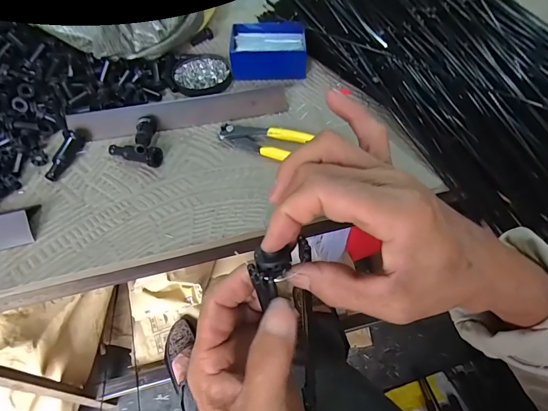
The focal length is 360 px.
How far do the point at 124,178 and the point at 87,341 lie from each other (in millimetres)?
611

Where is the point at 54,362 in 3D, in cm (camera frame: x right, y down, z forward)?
(-47.8, 34.1, 77.6)

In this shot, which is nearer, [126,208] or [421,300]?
[421,300]

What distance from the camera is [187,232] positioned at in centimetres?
38.1

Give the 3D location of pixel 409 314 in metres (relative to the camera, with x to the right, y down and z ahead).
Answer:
(0.062, 0.050, 0.163)

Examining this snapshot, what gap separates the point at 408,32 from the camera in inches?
19.10

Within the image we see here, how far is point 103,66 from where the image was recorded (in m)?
0.490

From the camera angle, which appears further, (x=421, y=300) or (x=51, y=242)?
(x=51, y=242)

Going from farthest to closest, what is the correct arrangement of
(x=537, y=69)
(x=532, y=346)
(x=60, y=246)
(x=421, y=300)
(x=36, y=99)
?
(x=36, y=99), (x=537, y=69), (x=60, y=246), (x=532, y=346), (x=421, y=300)

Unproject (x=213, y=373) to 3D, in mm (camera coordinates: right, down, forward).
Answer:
(-31, 86, 182)

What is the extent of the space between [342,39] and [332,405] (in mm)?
501

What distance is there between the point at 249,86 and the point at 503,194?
1.189ft

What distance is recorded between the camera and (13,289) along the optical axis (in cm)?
35.3

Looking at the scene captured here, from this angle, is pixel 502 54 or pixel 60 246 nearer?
pixel 60 246

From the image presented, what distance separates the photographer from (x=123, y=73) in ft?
1.652

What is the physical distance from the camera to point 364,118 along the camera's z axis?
0.199 meters

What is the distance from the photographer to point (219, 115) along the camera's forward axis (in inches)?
18.99

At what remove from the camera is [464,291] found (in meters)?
0.168

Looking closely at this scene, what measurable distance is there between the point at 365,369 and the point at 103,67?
1.000 meters

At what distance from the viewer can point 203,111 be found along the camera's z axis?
480 mm

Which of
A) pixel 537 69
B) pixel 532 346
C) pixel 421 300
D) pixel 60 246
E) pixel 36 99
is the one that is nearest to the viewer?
pixel 421 300

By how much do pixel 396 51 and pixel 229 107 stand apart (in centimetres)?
24.0

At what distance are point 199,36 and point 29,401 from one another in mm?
820
